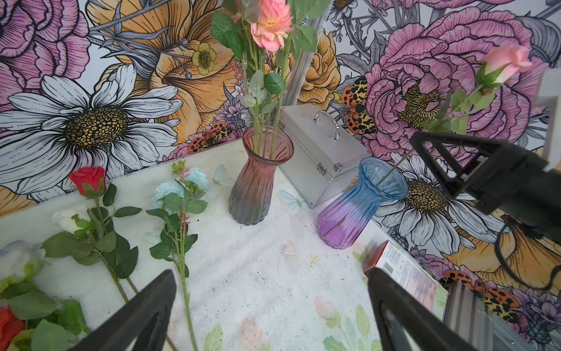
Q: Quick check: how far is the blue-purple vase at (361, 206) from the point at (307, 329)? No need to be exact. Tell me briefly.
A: Close to 25 cm.
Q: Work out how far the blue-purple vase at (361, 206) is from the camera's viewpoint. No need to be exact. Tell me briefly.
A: Roughly 42 cm from the viewpoint.
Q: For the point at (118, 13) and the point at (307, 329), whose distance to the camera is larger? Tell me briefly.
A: Probably the point at (307, 329).
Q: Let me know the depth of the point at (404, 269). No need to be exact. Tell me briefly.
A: Maybe 48 cm.
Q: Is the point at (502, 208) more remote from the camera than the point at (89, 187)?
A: no
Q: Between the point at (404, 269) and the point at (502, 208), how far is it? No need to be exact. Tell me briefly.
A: That's roughly 34 cm.
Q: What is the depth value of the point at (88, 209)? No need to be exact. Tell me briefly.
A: 38 cm, roughly.
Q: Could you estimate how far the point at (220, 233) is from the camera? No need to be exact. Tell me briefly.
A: About 46 cm.
